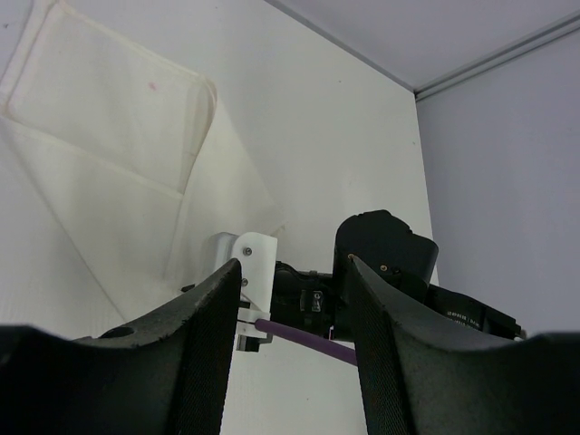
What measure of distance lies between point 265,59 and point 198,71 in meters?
0.131

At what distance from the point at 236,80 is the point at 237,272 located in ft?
1.393

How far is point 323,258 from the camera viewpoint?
557 mm

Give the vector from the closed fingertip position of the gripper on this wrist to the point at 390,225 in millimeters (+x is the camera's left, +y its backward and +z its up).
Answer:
(-68, -101, 14)

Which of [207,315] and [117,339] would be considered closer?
[117,339]

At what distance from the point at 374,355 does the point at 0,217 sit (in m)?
0.339

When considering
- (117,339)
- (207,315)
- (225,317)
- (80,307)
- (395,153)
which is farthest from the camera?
(395,153)

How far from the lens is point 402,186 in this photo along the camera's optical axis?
761 mm

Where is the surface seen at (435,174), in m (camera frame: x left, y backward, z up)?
(-0.351, -0.886, 0.112)

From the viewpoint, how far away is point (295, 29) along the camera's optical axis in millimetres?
607

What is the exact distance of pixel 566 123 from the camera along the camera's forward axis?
68.9 centimetres

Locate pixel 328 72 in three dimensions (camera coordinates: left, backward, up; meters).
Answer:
(-0.061, -0.649, 0.268)

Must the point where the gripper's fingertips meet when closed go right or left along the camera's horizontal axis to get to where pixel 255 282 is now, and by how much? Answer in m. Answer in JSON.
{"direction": "left", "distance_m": 0.024}

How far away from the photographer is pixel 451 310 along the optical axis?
27.3 centimetres

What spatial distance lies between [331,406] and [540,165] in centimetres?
62.4

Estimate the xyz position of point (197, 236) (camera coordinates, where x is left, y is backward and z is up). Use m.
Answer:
(0.115, -0.417, -0.020)

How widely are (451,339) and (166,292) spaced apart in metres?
0.359

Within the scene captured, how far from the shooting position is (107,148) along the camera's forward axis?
36.5 centimetres

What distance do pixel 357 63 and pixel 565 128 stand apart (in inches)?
16.89

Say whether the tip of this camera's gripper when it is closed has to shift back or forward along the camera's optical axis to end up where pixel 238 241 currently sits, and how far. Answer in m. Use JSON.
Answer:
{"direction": "forward", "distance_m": 0.079}

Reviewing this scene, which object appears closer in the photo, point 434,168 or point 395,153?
point 395,153

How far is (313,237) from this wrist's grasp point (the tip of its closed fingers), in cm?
39.9

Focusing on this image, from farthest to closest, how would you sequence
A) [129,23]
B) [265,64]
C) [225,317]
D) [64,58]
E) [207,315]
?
[265,64] > [129,23] > [64,58] > [225,317] > [207,315]

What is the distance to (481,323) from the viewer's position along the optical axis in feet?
0.885

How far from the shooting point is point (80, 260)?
33.1 cm

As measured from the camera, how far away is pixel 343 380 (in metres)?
0.542

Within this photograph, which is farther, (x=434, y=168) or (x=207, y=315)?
(x=434, y=168)
